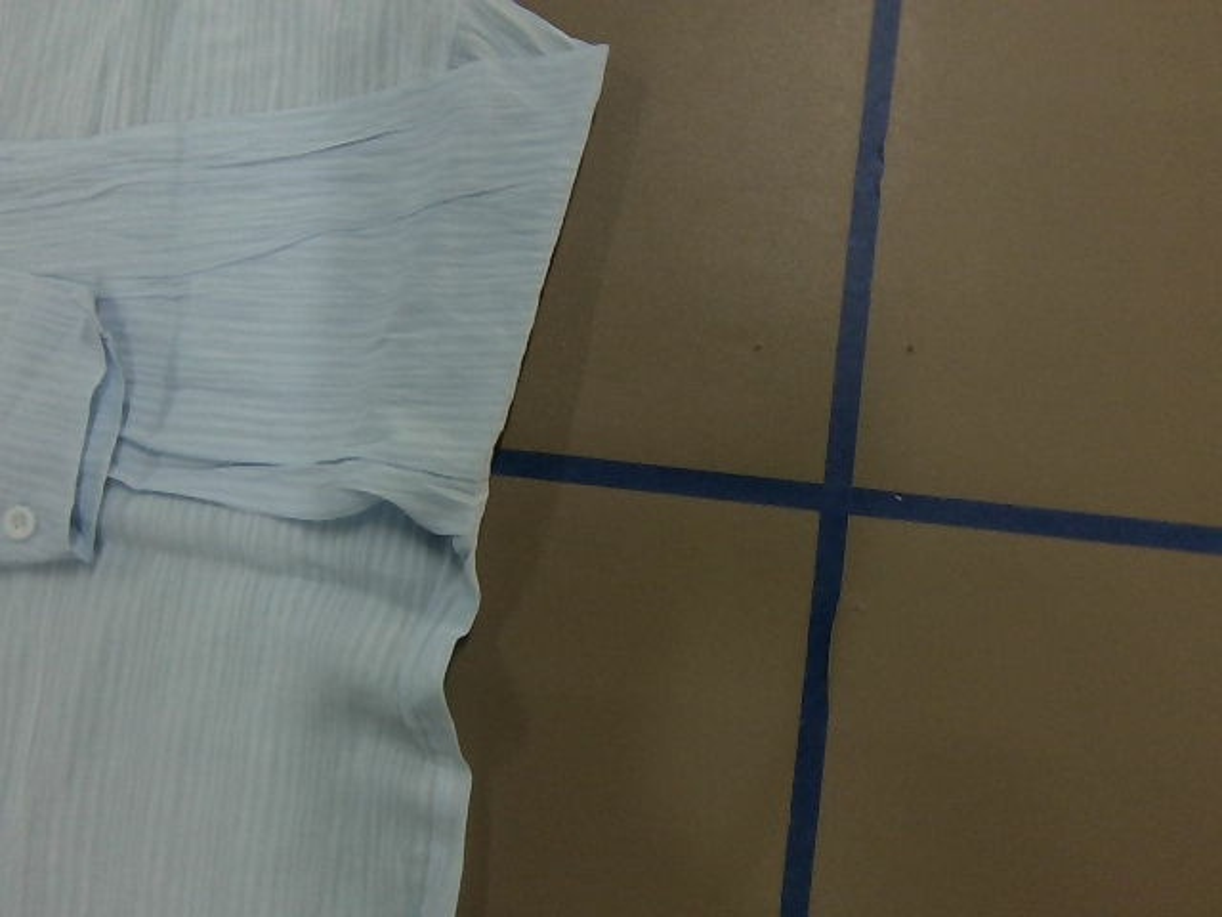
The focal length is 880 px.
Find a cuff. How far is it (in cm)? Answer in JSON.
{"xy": [62, 381], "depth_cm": 32.6}
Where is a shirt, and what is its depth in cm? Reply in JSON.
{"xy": [281, 224], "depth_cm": 33.0}
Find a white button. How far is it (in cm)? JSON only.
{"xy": [20, 516], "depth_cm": 32.2}
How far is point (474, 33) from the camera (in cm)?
33.2
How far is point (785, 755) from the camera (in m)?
0.31
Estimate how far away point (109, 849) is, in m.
0.31
